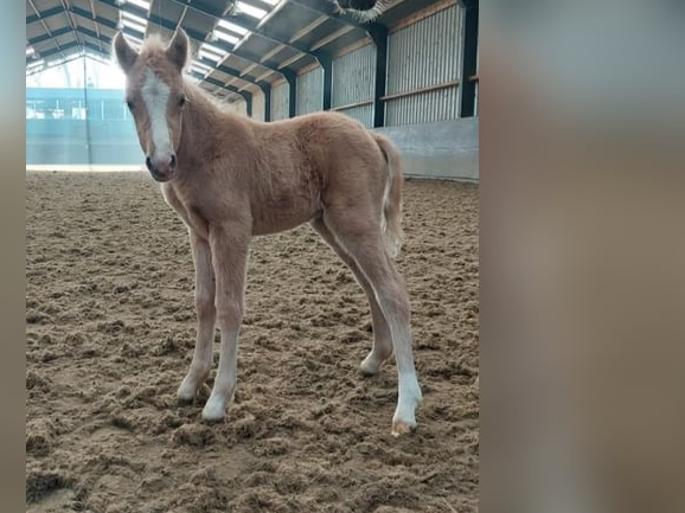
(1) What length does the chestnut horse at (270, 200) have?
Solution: 112 cm, roughly.
